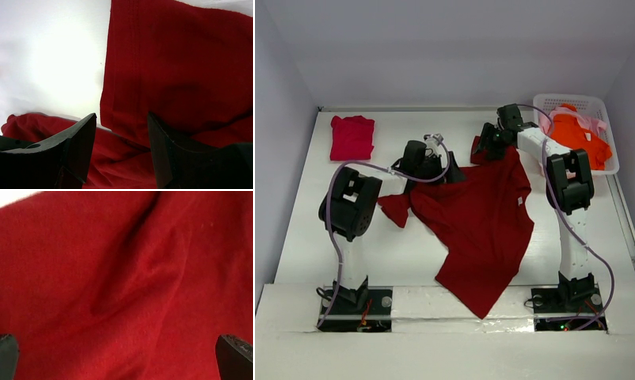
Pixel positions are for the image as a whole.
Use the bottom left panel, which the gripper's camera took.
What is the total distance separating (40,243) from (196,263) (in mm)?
117

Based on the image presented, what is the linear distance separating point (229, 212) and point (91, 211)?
0.120m

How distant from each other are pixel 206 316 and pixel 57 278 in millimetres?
123

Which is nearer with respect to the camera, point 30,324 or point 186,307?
point 30,324

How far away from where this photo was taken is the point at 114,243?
0.586 feet

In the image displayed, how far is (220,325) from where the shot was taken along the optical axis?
25.0cm

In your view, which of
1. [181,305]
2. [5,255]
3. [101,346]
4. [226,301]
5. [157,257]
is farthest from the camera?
[226,301]

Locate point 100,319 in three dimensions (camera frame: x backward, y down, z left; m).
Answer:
(-0.172, 0.017, 0.013)

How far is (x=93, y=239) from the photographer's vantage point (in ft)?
0.555

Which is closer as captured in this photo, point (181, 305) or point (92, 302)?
point (92, 302)

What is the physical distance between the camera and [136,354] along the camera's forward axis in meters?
0.179

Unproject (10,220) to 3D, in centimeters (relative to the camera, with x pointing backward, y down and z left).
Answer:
(-14.2, -2.7, 4.8)

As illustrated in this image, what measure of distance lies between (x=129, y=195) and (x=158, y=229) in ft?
0.077

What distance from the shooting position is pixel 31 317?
0.149m

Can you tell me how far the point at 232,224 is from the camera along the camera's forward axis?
0.246m

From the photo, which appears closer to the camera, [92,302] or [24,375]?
[24,375]

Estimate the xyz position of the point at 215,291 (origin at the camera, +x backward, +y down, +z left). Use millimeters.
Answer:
(-245, 4, -64)

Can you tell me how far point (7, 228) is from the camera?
139 mm

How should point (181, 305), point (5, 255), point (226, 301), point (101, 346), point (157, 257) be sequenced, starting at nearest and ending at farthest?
point (5, 255)
point (101, 346)
point (157, 257)
point (181, 305)
point (226, 301)

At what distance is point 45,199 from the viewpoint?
0.153 metres

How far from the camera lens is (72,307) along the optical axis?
164 mm

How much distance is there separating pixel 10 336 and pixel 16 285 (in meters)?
0.022

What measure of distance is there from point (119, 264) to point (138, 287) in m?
0.016
